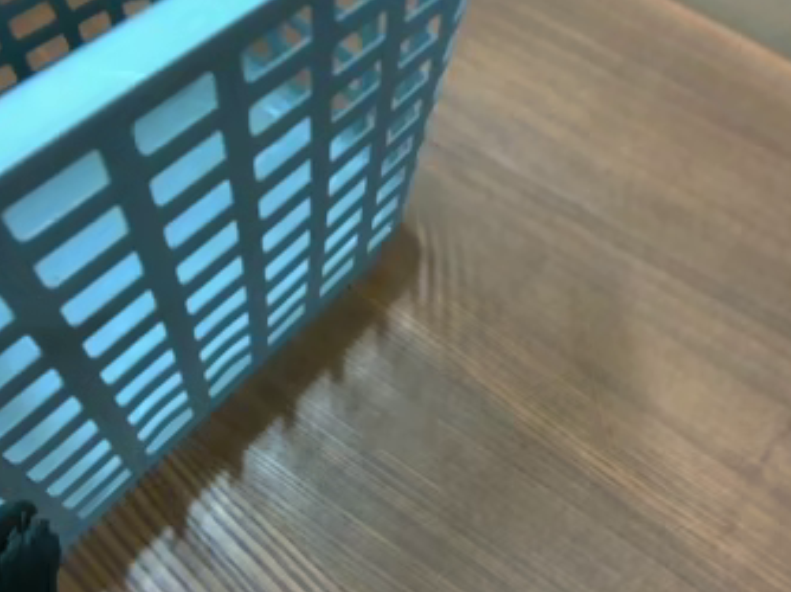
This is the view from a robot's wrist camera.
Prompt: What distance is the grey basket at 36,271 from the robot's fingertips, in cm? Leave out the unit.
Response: 14.0

